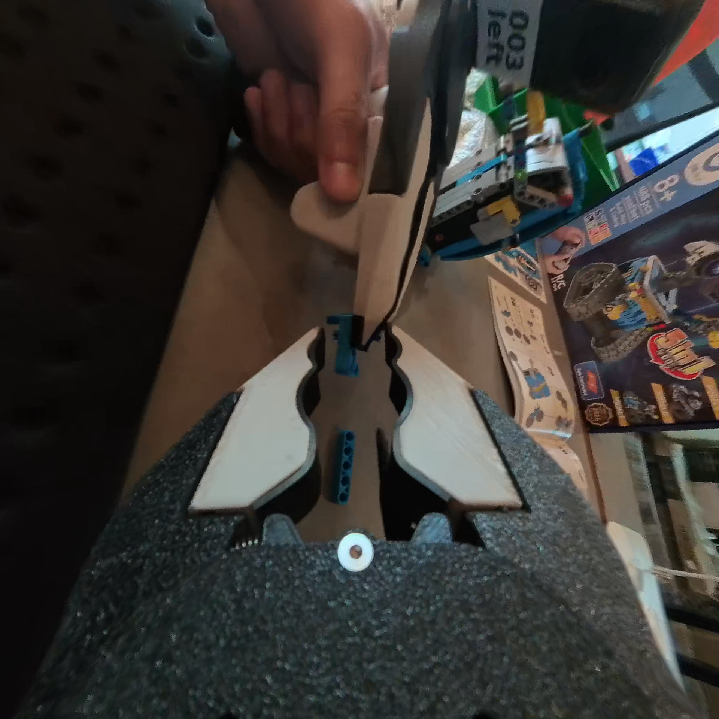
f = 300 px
Prompt: Estimate the real-world distance between pixel (x=85, y=30) and pixel (x=655, y=356). Roughly is fine.
Response: approximately 22 inches

Prompt: What's farther from the viewpoint: pixel (x=17, y=506) or pixel (x=655, y=356)?
Response: pixel (x=655, y=356)

Prompt: Distance, pixel (x=440, y=172) to pixel (x=668, y=97)? Roughly is fine.
Response: approximately 49 inches

Prompt: Between pixel (x=85, y=30) and pixel (x=668, y=97), which is at greater depth?
Response: pixel (x=668, y=97)

Prompt: What is the depth value of pixel (x=440, y=172)? Roughly is fine.
Response: approximately 7 inches

